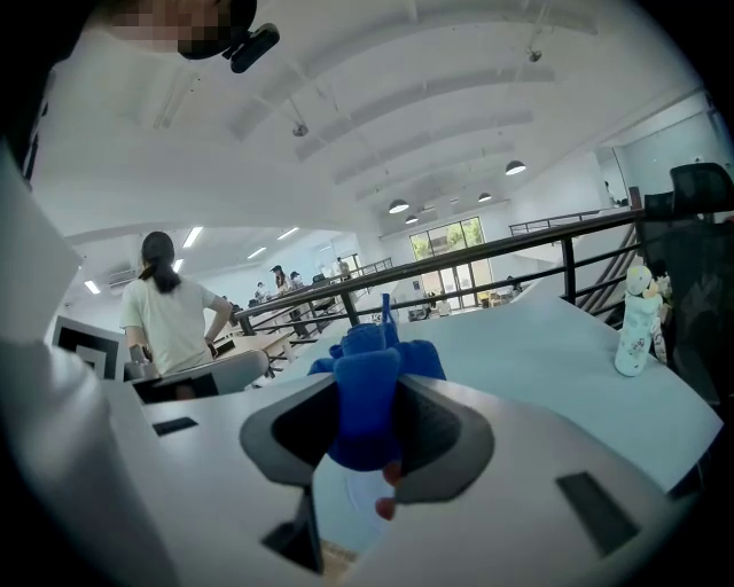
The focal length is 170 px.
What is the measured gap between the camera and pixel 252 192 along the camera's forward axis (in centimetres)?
217.3

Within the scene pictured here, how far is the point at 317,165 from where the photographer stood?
3570mm

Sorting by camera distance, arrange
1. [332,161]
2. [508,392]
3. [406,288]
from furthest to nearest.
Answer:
[406,288], [332,161], [508,392]

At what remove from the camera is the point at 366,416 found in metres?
0.083

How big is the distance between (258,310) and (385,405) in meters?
1.825

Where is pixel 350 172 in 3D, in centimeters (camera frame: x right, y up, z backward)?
(-48.1, 314.8, -428.6)

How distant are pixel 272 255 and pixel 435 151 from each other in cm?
651.8

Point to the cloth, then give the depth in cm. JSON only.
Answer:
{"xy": [369, 384], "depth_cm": 8.7}

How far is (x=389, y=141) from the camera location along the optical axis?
10.940ft

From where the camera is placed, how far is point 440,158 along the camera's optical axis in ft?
13.556

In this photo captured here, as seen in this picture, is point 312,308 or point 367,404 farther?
point 312,308

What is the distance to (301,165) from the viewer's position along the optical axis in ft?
10.954

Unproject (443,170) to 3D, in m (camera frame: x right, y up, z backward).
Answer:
(2.428, 3.661, -4.607)

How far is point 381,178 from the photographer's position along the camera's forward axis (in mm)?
4775

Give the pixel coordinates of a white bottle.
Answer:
(631, 322)

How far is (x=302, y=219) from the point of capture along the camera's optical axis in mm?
3220

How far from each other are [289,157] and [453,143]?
4.071 metres

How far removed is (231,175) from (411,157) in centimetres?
428.1

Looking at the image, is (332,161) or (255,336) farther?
(332,161)
